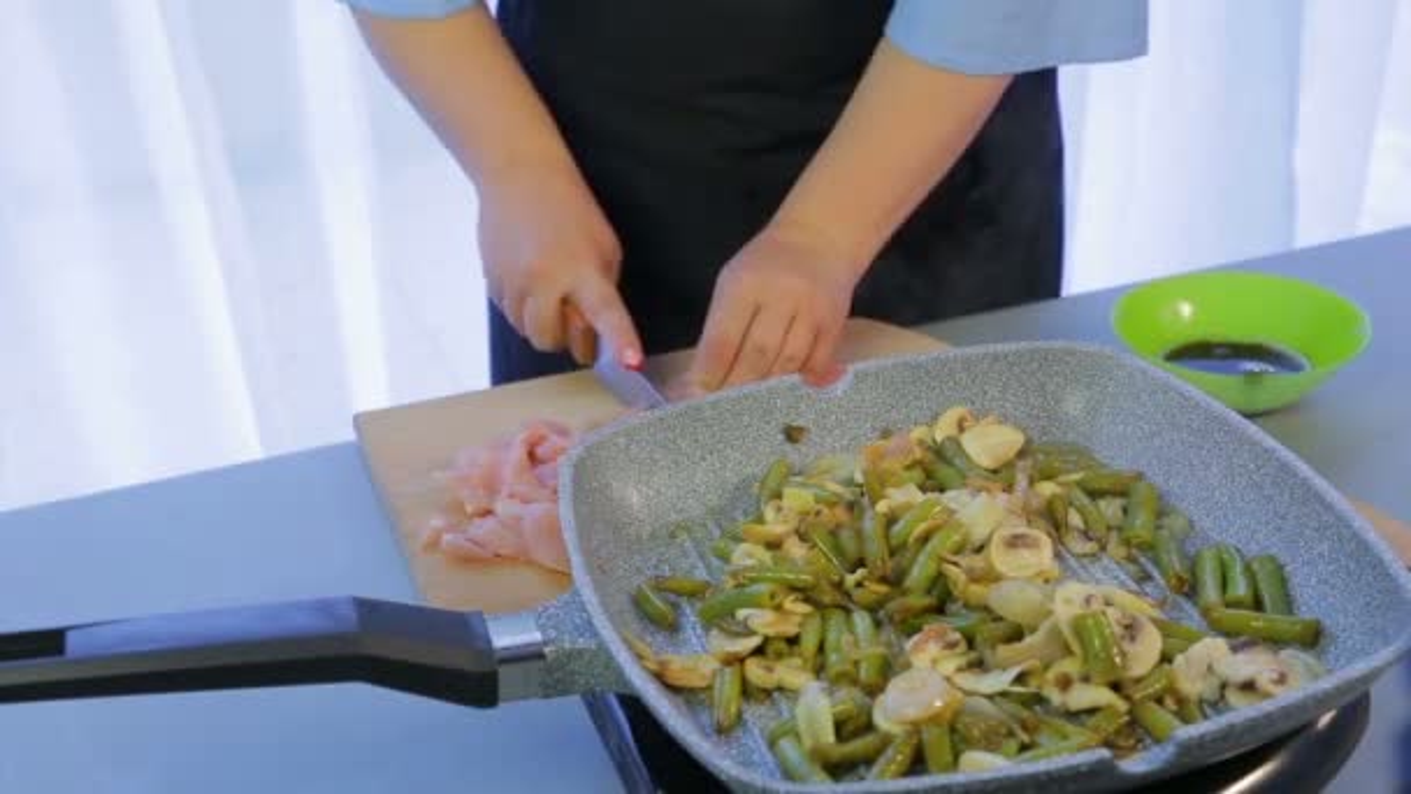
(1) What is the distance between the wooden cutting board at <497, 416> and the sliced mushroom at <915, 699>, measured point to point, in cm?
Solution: 34.7
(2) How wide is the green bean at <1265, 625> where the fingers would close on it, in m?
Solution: 0.009
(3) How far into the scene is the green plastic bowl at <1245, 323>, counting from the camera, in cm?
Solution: 122.7
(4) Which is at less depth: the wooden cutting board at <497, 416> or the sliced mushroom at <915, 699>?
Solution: sliced mushroom
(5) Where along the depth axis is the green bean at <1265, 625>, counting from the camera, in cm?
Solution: 96.2
